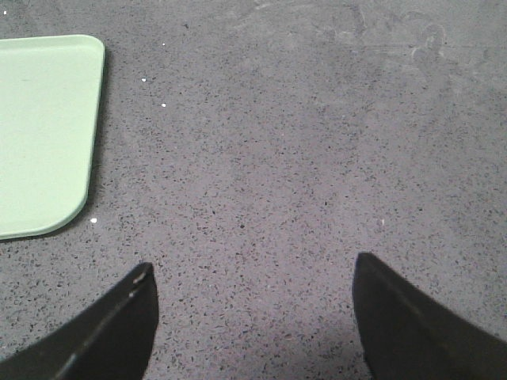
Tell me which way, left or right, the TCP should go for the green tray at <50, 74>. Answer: It's left for the green tray at <50, 74>.
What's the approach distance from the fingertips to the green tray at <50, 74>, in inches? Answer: 13.4 in more.
